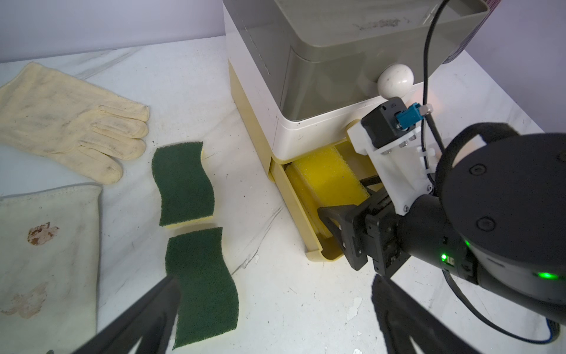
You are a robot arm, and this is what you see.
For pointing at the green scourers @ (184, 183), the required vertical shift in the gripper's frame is down.
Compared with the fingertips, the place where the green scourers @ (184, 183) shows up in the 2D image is higher.
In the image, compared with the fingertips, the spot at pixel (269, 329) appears lower.
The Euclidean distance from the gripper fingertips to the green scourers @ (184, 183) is 22.8 cm.
